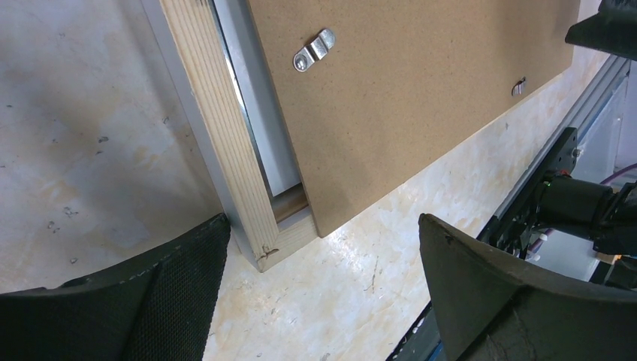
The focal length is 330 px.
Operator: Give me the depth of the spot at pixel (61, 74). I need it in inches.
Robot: 4.1 inches.
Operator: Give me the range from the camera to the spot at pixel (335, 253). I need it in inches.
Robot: 8.1 inches.
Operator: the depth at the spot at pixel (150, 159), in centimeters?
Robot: 12.6 centimeters.
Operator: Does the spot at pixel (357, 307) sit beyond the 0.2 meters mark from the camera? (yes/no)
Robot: Yes.
